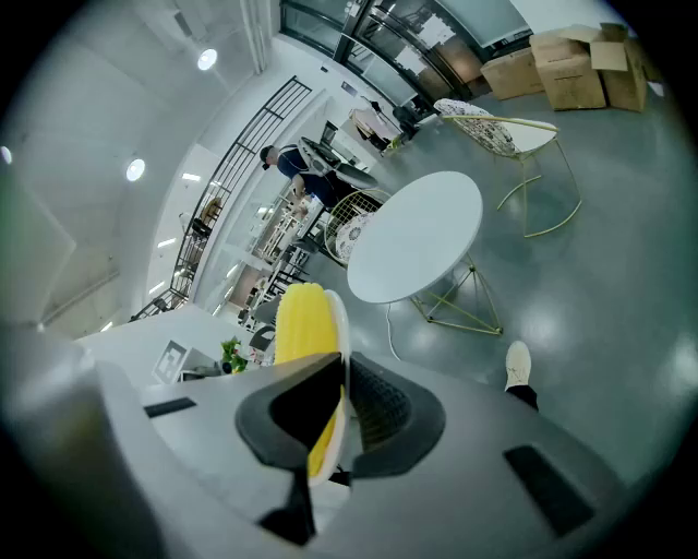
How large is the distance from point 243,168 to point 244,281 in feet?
11.16

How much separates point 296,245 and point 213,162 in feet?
13.62

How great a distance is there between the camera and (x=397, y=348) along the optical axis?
989 millimetres

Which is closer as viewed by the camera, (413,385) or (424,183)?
(413,385)

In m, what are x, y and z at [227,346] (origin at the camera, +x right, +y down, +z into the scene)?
(-0.833, 0.488, 0.946)

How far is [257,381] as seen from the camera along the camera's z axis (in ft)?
0.20

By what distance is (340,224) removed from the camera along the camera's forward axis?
120.4 centimetres

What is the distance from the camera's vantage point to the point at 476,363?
60.0 centimetres

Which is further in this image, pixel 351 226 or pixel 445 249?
pixel 351 226

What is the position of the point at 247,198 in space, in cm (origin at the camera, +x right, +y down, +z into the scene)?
(-277.9, -215.8, 390.7)

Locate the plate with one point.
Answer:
(343, 332)

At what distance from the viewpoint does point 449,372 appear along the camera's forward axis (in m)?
0.67

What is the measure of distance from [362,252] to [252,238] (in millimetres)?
4989

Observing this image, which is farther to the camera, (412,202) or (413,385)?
(412,202)

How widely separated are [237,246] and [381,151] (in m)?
4.93

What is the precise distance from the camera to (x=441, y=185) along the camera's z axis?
0.42 m

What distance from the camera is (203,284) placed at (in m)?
4.34

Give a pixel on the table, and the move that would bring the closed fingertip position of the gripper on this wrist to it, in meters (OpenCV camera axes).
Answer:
(420,235), offset (0.199, -0.161, 0.302)

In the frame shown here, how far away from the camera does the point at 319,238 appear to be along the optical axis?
250.3 cm
